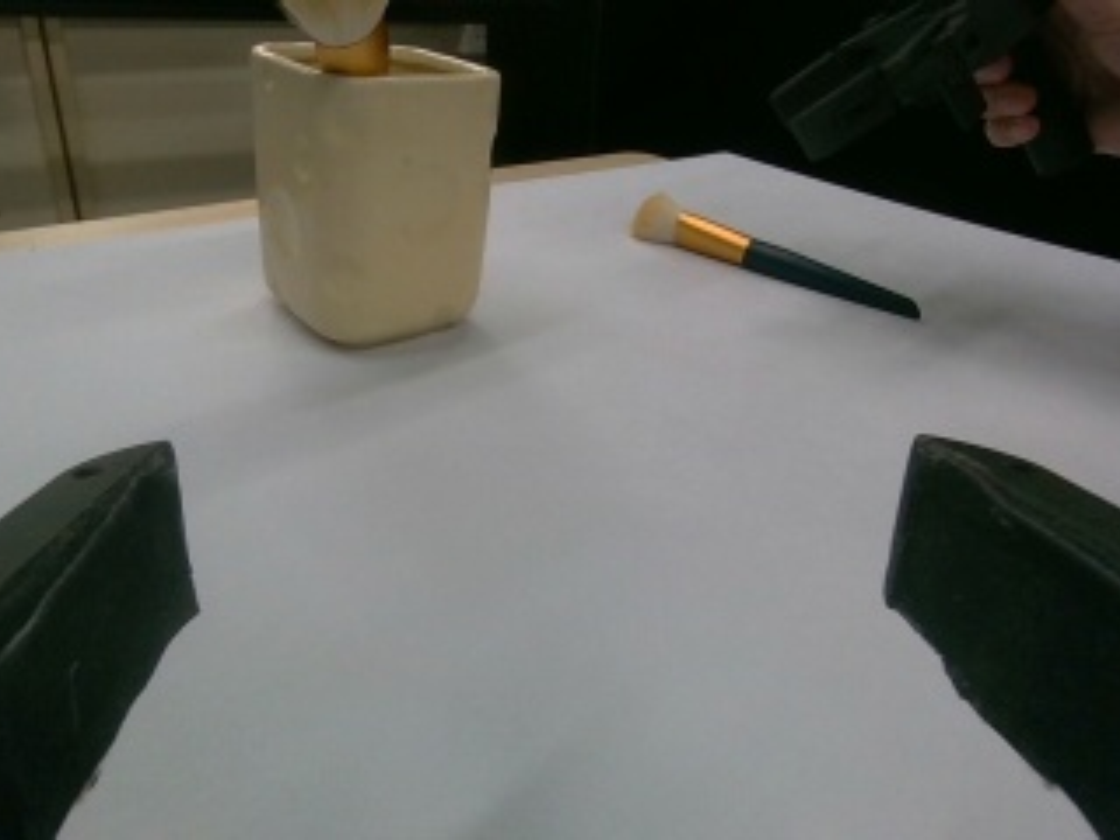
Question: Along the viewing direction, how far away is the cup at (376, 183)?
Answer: 28.3 cm.

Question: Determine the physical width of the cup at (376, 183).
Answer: 9.7 cm.

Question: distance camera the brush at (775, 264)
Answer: 43.6 cm.

